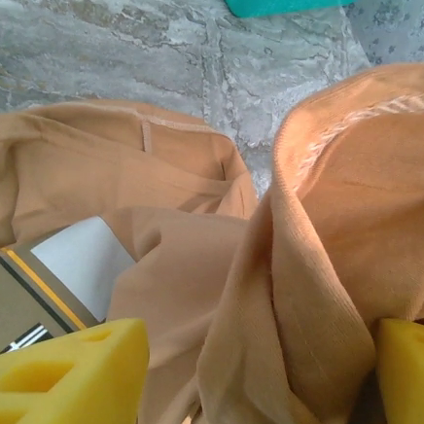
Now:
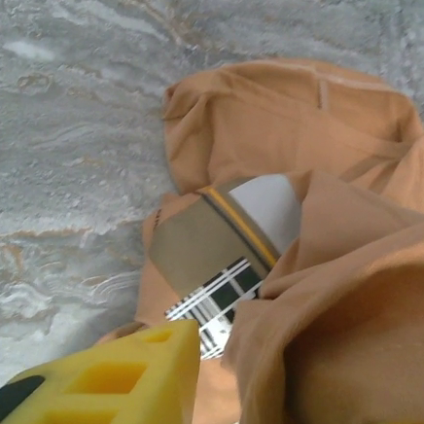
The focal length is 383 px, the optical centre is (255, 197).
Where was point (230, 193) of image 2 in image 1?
[33, 250]
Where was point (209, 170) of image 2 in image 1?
[13, 224]
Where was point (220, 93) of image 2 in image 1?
[25, 138]
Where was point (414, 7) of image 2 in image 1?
[234, 54]
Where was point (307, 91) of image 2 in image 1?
[129, 133]
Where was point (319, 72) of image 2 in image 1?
[141, 114]
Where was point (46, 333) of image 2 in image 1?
out of view
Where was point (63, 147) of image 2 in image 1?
out of view
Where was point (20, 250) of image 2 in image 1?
out of view
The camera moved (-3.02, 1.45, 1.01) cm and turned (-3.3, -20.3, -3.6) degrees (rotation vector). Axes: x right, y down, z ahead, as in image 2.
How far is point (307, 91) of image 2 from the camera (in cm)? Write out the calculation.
In image 1: (129, 133)
Lens distortion: small
With the camera's turn undone = (129, 133) rotated by (3.3, 20.3, 3.6) degrees = (273, 110)
Parallax in x = 273 - 307 = -34 px
Pixels from centre = 273 - 255 = 18 px
Depth = (focal length × move right - pixels from centre × move ahead) / parallax = (383 × (-3.02) - 18 × 1.01) / (-34) = (-1156.66 - 18.18) / (-34) = -1174.84 / (-34) = 34.6 cm
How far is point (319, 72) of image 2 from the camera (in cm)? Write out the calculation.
In image 1: (141, 114)
Lens distortion: small
With the camera's turn undone = (141, 114) rotated by (3.3, 20.3, 3.6) degrees = (285, 91)
Parallax in x = 285 - 319 = -34 px
Pixels from centre = 285 - 255 = 30 px
Depth = (focal length × move right - pixels from centre × move ahead) / parallax = (383 × (-3.02) - 30 × 1.01) / (-34) = (-1156.66 - 30.3) / (-34) = -1186.96 / (-34) = 34.9 cm
